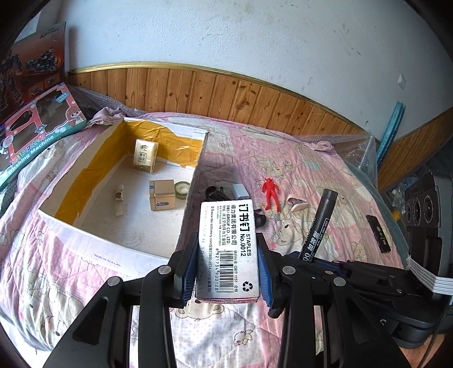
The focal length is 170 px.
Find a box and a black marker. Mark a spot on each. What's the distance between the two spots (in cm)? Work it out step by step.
Box: at (162, 198), depth ≈ 31.9 cm
Black marker: at (328, 201), depth ≈ 12.3 cm
Offset across the image ≈ 20.3 cm
Depth offset = 31.9 - 12.3 = 19.6 cm
Total distance = √(offset across the image² + depth offset²) = √(20.3² + 19.6²) = 28.2 cm
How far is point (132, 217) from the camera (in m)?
0.311
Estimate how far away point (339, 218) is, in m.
0.468
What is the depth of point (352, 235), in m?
0.424
